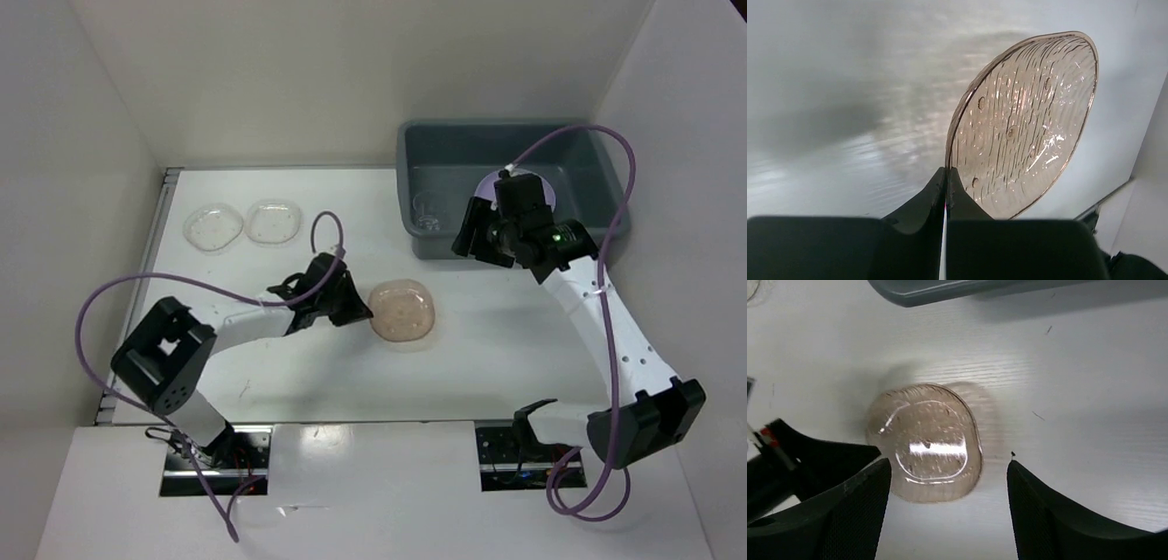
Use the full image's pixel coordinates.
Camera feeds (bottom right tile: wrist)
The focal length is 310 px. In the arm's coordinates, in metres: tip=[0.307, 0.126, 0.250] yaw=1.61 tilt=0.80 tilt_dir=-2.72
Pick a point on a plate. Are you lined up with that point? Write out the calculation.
Plate: pixel (929, 442)
Spot straight below the gripper: (1029, 414)
Error right in the picture ≈ -0.106 m
Error up in the picture ≈ -0.032 m
Picture right, in the arm's axes = (cos(yaw), sin(yaw)) = (cos(1.61), sin(1.61)) = (-0.039, 0.999)
Picture up, in the arm's axes = (-sin(yaw), cos(yaw)) = (-0.999, -0.039)
Move = error right × picture right + error up × picture up = -0.106 × (-0.039, 0.999) + (-0.032) × (-0.999, -0.039) = (0.036, -0.105) m
Goal = tip + move = (0.307, 0.126) + (0.036, -0.105) = (0.343, 0.021) m
Length of the move = √(0.036² + (-0.105)²) = 0.111 m
Lined up (within 0.02 m)? 0.111 ≥ 0.02, so no
